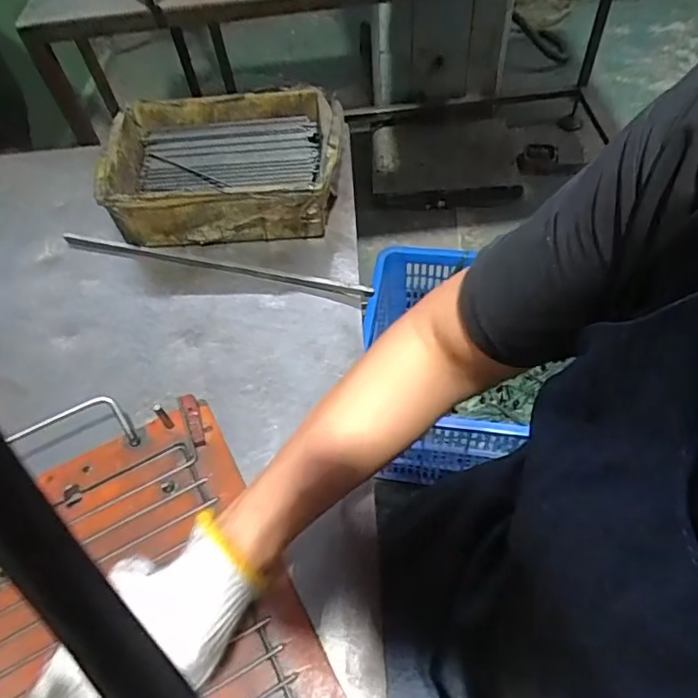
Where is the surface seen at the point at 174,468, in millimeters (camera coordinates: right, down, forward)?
(-146, 100, 454)

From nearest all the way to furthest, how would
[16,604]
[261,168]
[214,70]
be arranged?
[16,604], [261,168], [214,70]

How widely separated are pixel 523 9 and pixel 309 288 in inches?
74.83

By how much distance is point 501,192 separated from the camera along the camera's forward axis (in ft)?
5.21

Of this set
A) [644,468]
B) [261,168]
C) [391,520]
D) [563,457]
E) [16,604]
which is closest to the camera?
[644,468]

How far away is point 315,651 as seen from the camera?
14.89 inches

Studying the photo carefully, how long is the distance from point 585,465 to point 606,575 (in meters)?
0.05

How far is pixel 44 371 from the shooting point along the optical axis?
1.714 feet

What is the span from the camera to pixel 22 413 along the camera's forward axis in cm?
49.4

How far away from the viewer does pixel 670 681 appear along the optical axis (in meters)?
0.21

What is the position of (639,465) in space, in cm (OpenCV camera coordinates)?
(12.1, 4.9, 22.8)

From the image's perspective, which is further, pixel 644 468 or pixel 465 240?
pixel 465 240

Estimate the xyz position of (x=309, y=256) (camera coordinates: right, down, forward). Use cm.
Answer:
(-4.4, -10.1, 59.7)

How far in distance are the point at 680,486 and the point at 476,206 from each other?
1.49 m

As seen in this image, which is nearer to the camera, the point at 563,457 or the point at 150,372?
the point at 563,457

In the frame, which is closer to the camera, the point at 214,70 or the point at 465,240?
the point at 465,240

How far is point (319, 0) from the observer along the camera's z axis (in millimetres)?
732

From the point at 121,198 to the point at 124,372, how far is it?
0.589 ft

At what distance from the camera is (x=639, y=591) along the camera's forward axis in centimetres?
22.3

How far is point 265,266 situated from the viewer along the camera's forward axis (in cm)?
58.2

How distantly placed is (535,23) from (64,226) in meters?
2.00

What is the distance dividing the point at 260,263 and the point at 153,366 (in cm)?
15.6

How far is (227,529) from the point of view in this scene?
1.049 feet
